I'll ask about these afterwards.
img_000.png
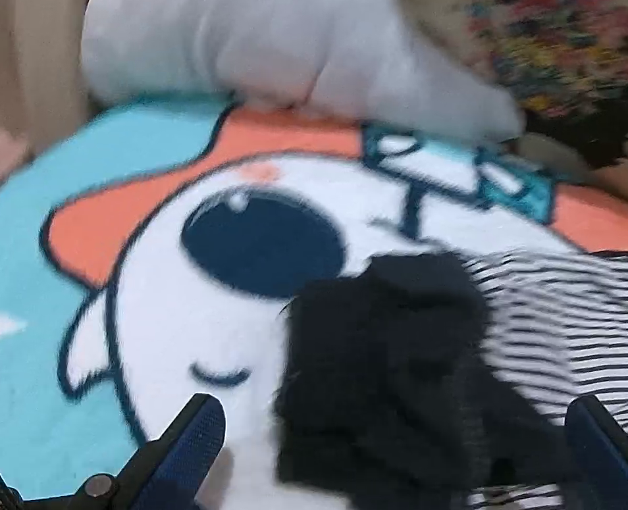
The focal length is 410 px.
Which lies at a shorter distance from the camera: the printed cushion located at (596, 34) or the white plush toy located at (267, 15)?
The printed cushion
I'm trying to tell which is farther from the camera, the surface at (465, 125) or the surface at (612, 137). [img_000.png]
The surface at (465, 125)
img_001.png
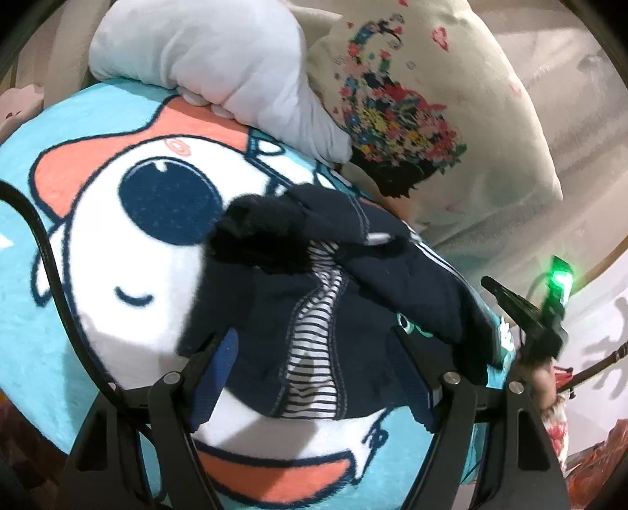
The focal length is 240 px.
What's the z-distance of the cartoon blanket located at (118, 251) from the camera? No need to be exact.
5 in
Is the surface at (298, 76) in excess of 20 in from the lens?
No
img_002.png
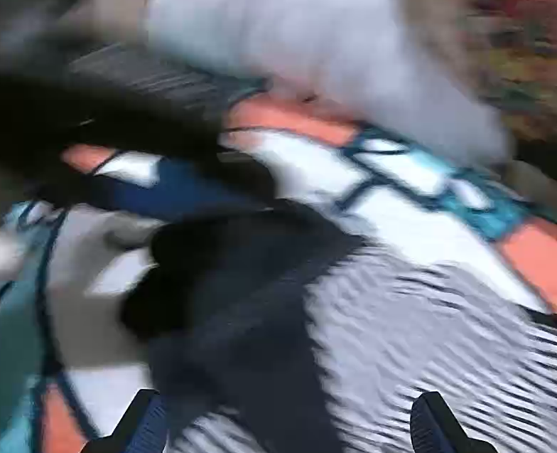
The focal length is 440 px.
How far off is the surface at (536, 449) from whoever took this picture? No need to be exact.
5 in
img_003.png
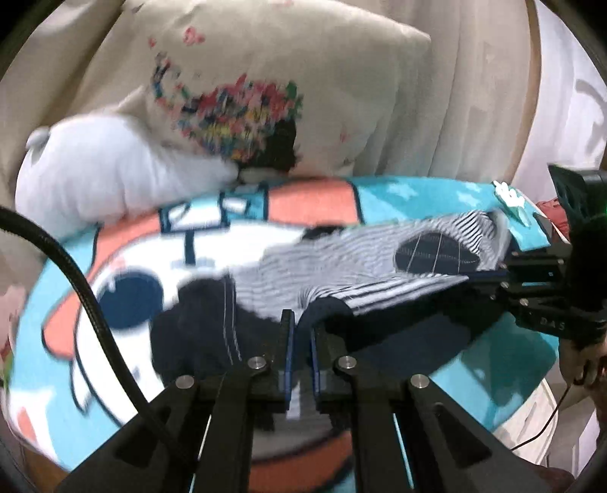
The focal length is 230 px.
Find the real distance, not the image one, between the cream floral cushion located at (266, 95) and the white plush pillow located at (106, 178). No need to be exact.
9 in
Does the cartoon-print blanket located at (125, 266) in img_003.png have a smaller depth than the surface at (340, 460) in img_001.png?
No
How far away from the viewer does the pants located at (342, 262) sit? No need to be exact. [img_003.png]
9 in
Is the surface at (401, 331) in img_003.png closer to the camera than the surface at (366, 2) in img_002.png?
Yes
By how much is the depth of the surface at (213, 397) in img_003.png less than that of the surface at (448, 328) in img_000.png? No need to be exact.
3 in
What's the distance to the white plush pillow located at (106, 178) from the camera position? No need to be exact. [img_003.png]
8 in
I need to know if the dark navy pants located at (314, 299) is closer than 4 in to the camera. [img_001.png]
No
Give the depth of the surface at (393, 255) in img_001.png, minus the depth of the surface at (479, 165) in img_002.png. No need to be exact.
-4 in
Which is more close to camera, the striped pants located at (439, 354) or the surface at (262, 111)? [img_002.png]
The striped pants located at (439, 354)
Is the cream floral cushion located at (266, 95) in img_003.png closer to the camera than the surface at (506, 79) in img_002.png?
Yes
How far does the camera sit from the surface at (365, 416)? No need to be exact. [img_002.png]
6 in
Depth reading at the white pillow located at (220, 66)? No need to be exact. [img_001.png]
7 in
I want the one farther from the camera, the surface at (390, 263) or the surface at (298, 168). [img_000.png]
The surface at (298, 168)
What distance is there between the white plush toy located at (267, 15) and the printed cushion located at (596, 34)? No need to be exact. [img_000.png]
9 in
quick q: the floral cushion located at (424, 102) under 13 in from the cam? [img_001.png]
Yes
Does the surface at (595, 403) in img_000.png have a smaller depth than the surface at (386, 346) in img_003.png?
Yes
